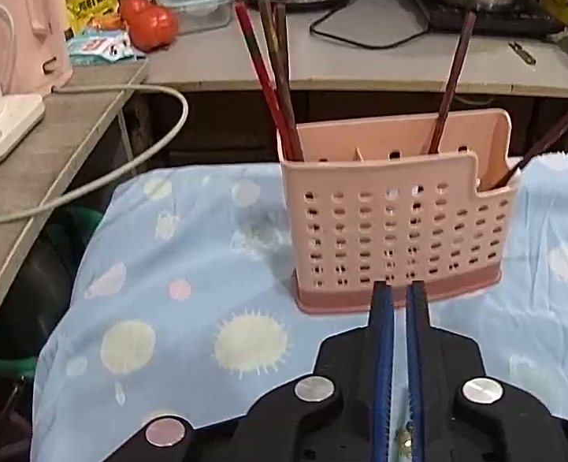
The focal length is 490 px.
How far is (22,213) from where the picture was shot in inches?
16.81

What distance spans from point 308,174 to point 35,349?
52.3 centimetres

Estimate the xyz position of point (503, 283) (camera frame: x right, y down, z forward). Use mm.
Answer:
(197, 52, 407)

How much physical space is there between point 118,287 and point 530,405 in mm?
411

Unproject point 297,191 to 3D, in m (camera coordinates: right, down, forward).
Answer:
(0.009, -0.027, 0.337)

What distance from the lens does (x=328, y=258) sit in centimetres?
37.4

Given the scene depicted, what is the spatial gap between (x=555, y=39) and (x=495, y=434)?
39.17 inches

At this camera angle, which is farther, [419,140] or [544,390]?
[419,140]

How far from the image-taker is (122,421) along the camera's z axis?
34.1 cm

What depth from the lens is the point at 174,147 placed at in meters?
0.91

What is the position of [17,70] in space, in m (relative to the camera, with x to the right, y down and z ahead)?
(-0.387, -0.202, 0.583)

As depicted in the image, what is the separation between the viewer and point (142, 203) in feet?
1.68

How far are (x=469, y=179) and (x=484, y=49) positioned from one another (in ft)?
1.84

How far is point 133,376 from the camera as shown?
372mm

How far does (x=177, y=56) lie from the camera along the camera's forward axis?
0.77 meters

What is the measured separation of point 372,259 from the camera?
1.222 feet

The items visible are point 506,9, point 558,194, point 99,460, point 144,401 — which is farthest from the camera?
point 506,9

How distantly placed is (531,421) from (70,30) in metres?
0.97

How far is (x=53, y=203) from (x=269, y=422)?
425 mm

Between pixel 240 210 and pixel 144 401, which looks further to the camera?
pixel 240 210

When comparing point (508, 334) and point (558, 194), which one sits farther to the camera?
point (558, 194)

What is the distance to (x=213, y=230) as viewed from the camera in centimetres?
47.7

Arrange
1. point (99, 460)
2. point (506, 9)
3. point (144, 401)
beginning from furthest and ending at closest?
point (506, 9), point (144, 401), point (99, 460)
